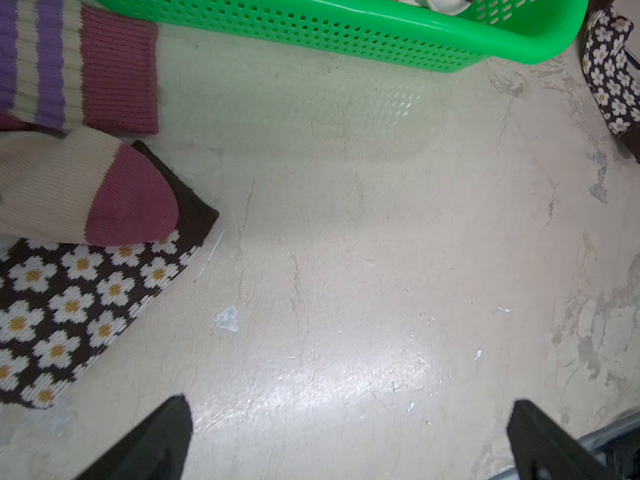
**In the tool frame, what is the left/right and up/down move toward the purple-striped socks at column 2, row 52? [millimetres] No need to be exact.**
200mm left; 94mm up

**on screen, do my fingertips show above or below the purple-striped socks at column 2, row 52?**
below

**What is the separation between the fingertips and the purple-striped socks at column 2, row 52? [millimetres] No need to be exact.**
261mm

